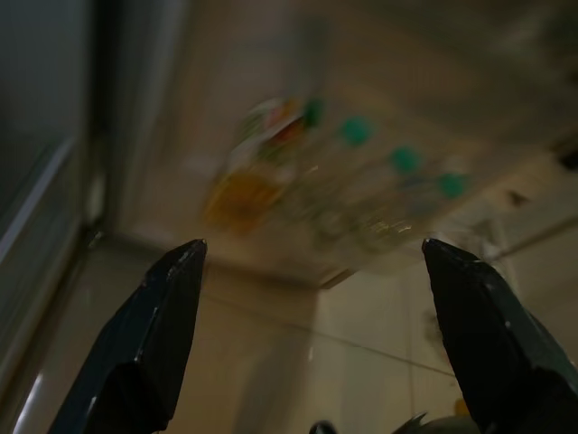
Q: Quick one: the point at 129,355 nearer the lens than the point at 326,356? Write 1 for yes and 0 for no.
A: 1
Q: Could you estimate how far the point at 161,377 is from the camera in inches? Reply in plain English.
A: 2.9 inches from the camera.
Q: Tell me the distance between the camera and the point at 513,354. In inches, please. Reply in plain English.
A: Looks like 2.7 inches.
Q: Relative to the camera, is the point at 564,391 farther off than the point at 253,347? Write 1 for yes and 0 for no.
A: 0
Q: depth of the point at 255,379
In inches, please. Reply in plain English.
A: Close to 31.3 inches.
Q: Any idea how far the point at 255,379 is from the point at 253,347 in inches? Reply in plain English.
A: 2.6 inches
